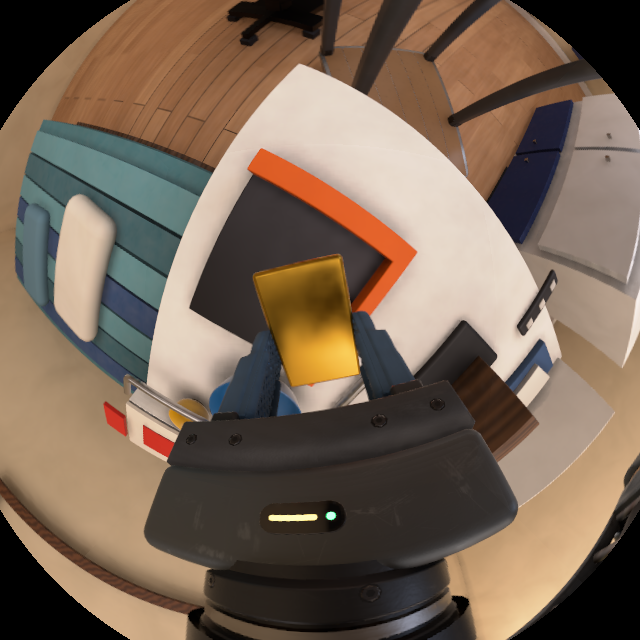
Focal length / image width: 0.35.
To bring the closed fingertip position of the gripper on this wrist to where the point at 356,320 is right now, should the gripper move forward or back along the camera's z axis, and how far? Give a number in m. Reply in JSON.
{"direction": "back", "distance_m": 0.019}

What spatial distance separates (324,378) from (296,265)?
0.084 metres

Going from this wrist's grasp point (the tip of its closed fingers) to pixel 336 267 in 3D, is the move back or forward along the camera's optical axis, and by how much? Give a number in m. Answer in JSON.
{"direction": "back", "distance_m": 0.027}

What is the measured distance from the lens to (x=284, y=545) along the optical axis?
29mm

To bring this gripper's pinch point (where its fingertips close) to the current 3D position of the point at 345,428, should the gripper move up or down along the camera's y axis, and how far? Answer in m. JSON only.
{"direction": "down", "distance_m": 0.017}

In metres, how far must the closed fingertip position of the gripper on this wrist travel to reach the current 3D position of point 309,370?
0.024

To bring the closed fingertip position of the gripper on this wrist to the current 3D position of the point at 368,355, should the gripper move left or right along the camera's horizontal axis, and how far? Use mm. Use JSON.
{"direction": "right", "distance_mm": 26}

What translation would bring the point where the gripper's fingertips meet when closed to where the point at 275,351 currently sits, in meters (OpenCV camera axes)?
(-0.026, 0.008, -0.007)

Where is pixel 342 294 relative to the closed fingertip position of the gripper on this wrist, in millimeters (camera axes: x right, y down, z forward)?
(17, -28, -19)

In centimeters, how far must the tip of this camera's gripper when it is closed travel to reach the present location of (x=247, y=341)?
20.0

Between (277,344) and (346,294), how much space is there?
2.20 inches

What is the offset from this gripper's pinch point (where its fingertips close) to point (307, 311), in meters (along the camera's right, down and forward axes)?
(-0.004, -0.018, -0.015)

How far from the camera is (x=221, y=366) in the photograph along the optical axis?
363mm

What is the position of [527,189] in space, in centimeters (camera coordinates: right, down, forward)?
(98.0, -61.6, 59.9)

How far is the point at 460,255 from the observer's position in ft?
0.964

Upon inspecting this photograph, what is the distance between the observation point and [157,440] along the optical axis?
1.220 feet

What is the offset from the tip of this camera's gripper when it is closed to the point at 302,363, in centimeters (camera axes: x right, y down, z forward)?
(-0.9, 1.7, 0.1)

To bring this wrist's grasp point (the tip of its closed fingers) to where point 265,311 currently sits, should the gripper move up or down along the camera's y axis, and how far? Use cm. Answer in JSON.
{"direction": "up", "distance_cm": 1.8}

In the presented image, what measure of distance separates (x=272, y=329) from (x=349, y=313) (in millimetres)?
50

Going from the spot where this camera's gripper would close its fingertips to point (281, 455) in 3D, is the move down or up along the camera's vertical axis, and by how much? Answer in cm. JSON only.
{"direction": "down", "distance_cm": 2.3}
